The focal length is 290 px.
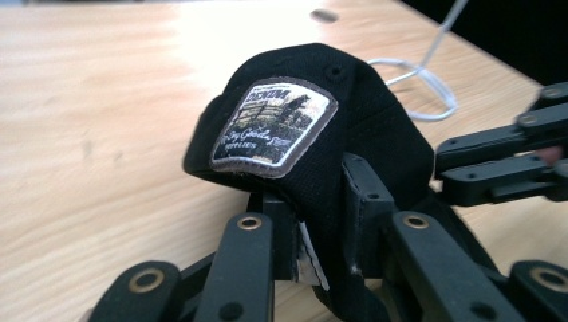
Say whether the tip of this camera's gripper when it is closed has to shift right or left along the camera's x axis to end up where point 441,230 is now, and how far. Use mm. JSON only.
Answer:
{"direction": "right", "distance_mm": 26}

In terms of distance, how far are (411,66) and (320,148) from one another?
0.419 meters

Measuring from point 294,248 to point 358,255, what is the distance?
0.018 meters

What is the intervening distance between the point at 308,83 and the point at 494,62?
0.586m

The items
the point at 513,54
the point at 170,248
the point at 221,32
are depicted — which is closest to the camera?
the point at 170,248

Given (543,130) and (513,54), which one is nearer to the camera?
(543,130)

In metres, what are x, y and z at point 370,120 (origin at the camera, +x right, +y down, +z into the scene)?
(0.037, -0.017, 0.122)

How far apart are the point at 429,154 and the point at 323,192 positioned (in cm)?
8.4

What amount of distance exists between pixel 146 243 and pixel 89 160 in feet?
0.299

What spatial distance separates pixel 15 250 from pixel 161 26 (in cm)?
31.8

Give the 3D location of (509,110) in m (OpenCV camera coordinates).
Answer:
(0.323, -0.071, 0.409)

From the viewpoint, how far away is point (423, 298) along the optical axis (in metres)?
0.053

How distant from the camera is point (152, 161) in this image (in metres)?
0.239

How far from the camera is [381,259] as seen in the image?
0.258ft

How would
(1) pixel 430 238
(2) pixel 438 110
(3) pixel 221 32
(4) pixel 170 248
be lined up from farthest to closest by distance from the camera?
1. (3) pixel 221 32
2. (2) pixel 438 110
3. (4) pixel 170 248
4. (1) pixel 430 238

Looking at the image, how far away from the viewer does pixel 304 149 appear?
85 millimetres

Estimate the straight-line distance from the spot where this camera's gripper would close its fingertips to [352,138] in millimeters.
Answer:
27

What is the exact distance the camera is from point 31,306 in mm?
160

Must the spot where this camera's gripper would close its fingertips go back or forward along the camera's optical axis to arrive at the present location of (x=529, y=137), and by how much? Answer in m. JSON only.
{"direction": "forward", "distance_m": 0.031}

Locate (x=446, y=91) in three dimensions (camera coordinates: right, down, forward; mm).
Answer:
(230, -96, 404)

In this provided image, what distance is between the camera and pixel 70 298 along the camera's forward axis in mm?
166

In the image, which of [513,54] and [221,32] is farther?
[513,54]

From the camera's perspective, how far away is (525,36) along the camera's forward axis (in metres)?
0.875

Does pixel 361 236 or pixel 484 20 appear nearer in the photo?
pixel 361 236

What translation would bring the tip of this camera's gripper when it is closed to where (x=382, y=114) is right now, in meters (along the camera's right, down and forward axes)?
(0.032, -0.026, 0.010)

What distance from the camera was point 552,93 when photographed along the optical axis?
14.7 cm

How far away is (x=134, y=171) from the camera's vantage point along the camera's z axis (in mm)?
230
